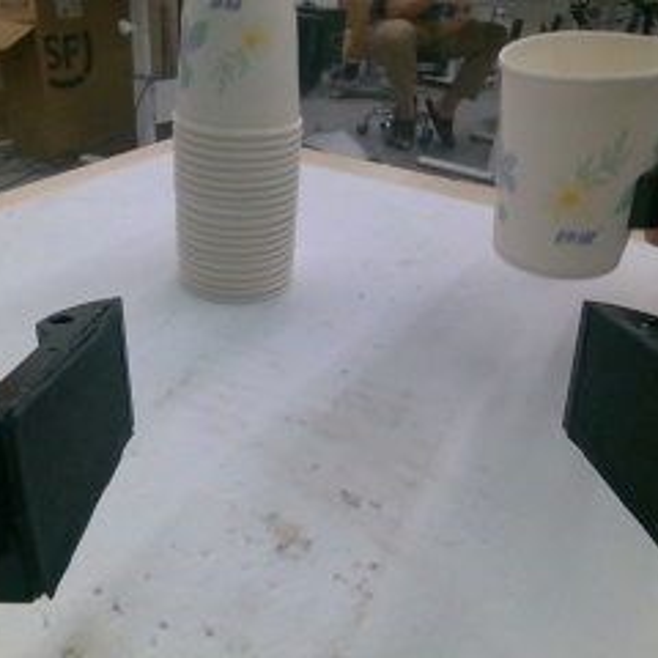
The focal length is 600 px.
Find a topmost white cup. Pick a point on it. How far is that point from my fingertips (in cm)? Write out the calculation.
Where the fingertips would meet: at (347, 368), depth: about 11.4 cm
Topmost white cup: at (237, 47), depth: about 28.7 cm
Ahead = object depth - fingertip depth = 28.7 - 11.4 = 17.3 cm
Right of the fingertips: about -3.8 cm
Down from the fingertips: about -14.4 cm
Straight-line distance = sqrt(ahead^2 + right^2 + down^2) = sqrt(17.3^2 + (-3.8)^2 + (-14.4)^2) = 22.8 cm
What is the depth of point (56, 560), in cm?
7.5
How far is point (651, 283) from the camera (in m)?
0.433
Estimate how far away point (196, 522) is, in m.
0.217
